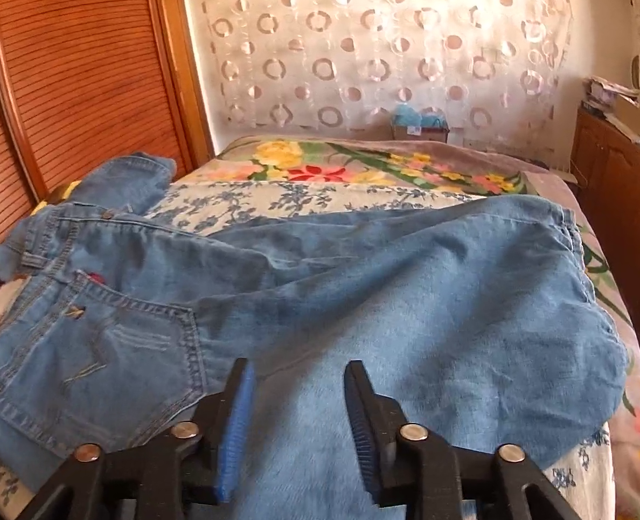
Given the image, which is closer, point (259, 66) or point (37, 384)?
point (37, 384)

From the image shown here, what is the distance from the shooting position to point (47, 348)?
19.2 cm

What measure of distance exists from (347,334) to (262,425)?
0.076 m

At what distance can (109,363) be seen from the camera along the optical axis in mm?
182

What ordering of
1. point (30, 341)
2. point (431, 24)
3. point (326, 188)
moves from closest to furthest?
point (30, 341) → point (326, 188) → point (431, 24)

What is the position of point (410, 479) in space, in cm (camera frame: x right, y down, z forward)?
(2.2, 4.9, 6.2)

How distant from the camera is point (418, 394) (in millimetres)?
174

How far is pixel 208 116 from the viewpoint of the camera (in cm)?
219.8

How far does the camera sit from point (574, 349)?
0.171 m

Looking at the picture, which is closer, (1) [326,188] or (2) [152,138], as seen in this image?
(1) [326,188]

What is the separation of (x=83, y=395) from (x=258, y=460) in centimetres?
13.0

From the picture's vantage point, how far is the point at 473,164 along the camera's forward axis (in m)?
1.146

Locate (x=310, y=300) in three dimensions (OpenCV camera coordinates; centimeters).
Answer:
(-0.7, 2.7, 21.8)

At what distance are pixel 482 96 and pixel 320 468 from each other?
81.12 inches

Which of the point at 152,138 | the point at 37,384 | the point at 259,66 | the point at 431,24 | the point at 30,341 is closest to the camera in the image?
the point at 37,384

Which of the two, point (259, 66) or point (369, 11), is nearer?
point (369, 11)

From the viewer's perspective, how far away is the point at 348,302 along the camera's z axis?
0.725ft

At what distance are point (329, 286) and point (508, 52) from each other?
1986 mm

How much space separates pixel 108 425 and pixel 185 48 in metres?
2.378

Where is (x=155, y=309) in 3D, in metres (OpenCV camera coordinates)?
(-0.126, 0.037, 0.233)

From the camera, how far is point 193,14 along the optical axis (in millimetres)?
1692

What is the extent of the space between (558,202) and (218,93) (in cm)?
212.5

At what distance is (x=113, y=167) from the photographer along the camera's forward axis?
16.71 inches
